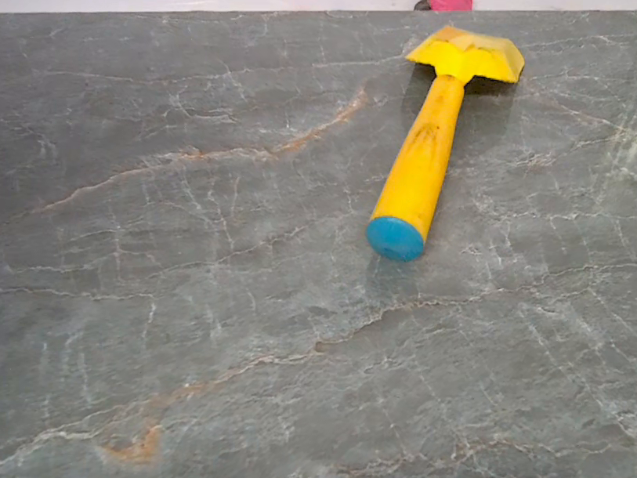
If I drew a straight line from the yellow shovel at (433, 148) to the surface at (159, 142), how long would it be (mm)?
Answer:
roughly 144 mm
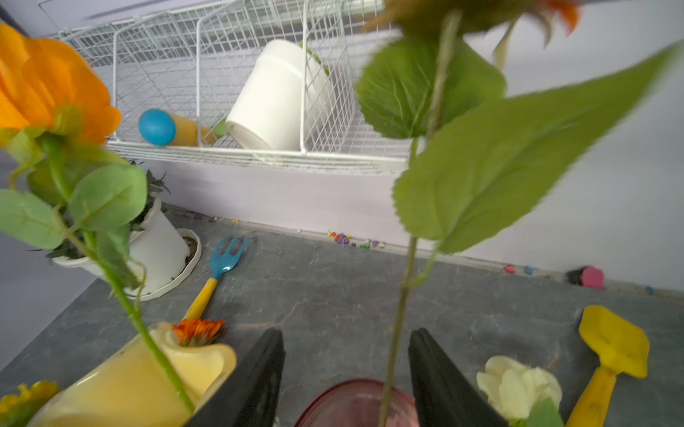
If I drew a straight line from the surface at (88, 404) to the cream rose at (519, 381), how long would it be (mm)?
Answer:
roughly 412 mm
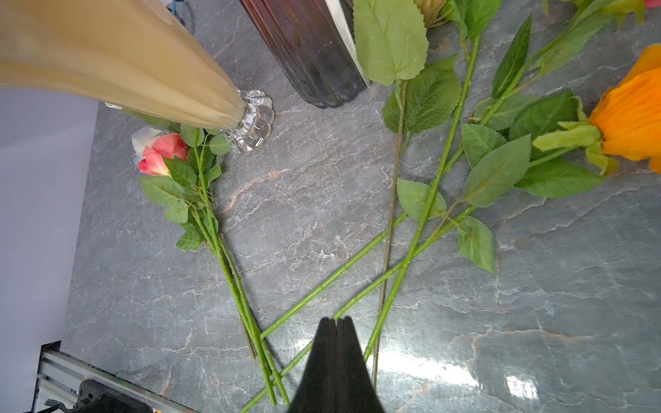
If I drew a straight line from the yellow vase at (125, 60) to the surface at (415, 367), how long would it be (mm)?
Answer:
roughly 343 mm
